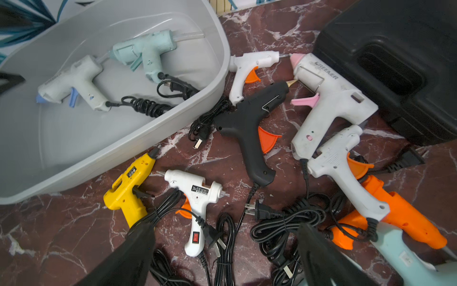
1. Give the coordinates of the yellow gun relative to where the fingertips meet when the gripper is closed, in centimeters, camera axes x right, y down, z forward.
(-18.7, 4.5, 19.1)
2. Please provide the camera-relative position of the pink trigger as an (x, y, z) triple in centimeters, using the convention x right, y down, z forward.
(14.6, -6.3, 27.9)
